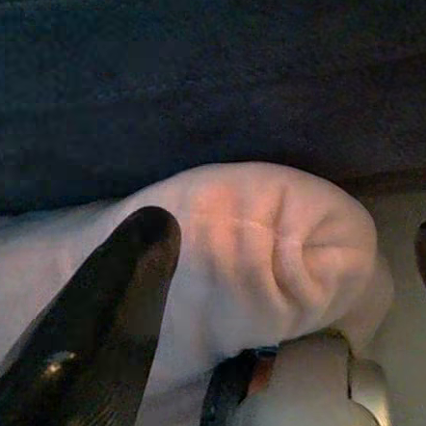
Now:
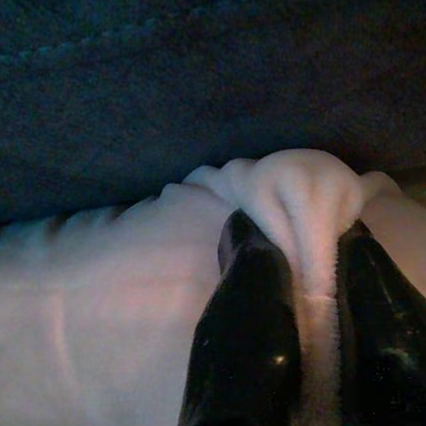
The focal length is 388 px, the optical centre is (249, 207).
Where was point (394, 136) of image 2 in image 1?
[310, 152]
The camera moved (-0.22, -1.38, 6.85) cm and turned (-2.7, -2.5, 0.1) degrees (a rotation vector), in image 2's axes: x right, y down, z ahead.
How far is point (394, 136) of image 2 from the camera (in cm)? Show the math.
Match in image 1: (310, 152)
Lens distortion: small
With the camera's turn undone = (310, 152) rotated by (2.7, 2.5, -0.1) degrees = (328, 133)
Shift in x = 328 − 394 = -66 px
Pixels from centre = 328 − 249 = 79 px
Depth = (focal length × move right − pixels from centre × move ahead) / shift = (388 × (-0.22) − 79 × 6.85) / (-66) = (-85.36 − 541.15) / (-66) = -626.51 / (-66) = 9.5 cm
